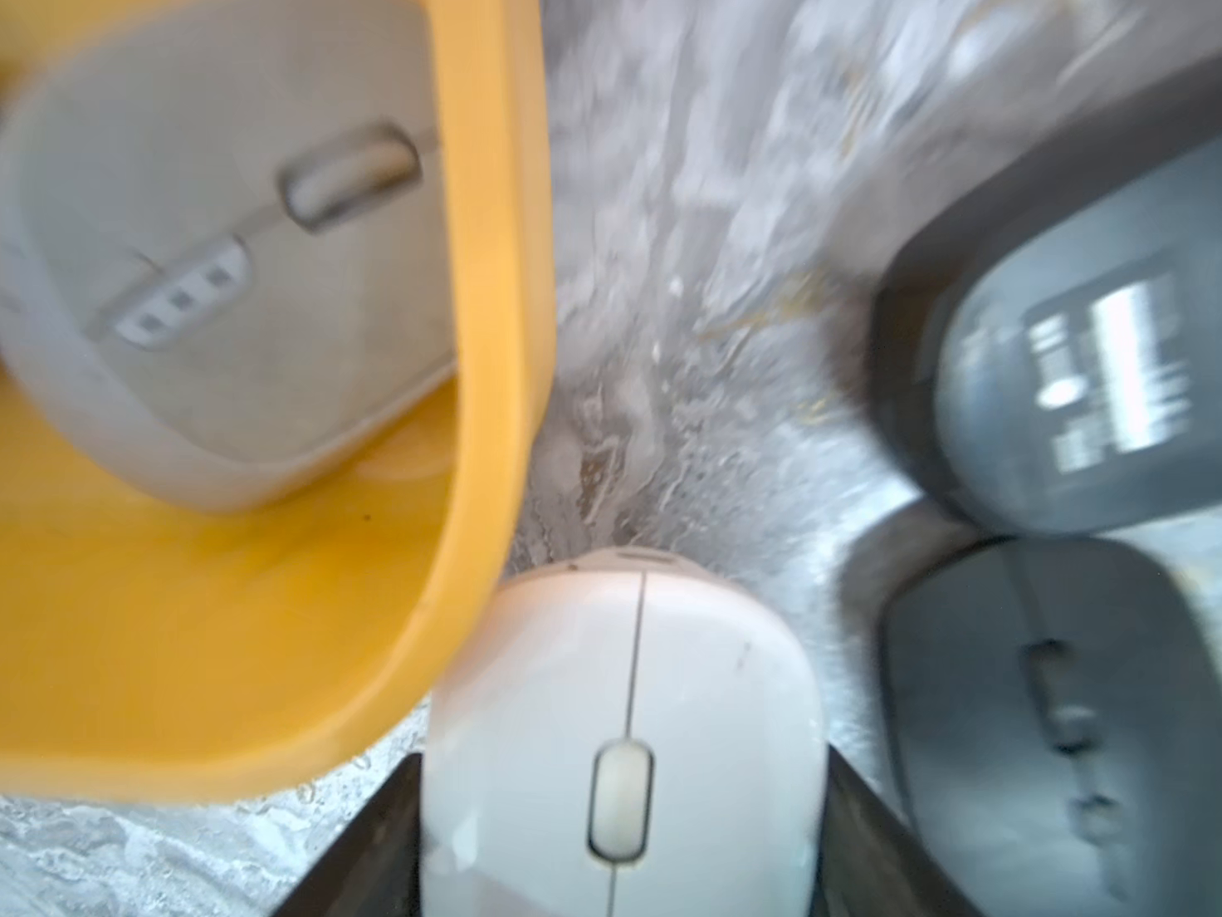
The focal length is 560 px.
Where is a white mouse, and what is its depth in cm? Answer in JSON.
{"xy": [623, 786], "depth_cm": 6.8}
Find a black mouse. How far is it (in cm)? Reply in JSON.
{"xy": [1065, 744], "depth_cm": 10.0}
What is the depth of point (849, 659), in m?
0.124
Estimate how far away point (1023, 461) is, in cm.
8.2
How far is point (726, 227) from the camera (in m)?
0.105
